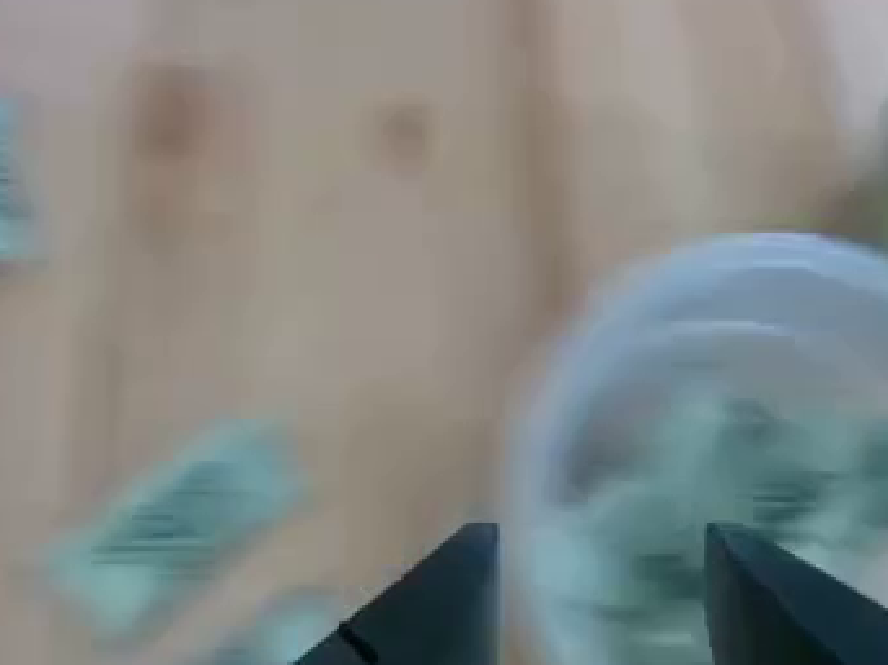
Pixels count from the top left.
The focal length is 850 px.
How wide does the hand have to open to take the pale green sachet at <141, 560>, in inches? Format: JSON
Answer:
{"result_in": 1.1}
I need the length of the pale green sachet at <141, 560>. (in inches) Format: JSON
Answer:
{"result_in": 2.4}
